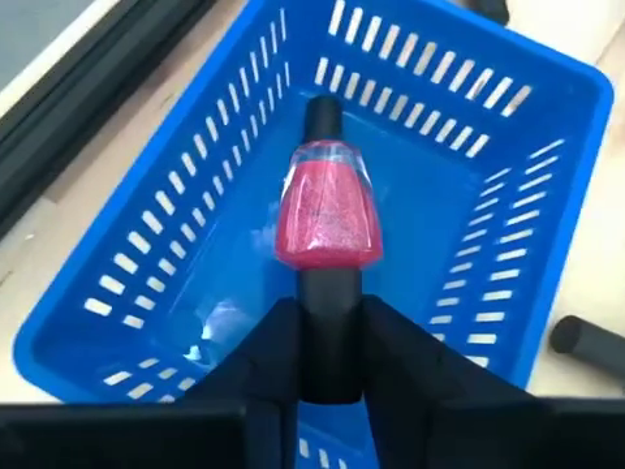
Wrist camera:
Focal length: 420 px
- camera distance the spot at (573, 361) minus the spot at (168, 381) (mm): 41
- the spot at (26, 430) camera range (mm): 34
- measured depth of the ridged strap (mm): ridged strap not visible
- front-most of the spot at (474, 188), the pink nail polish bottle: pink nail polish bottle
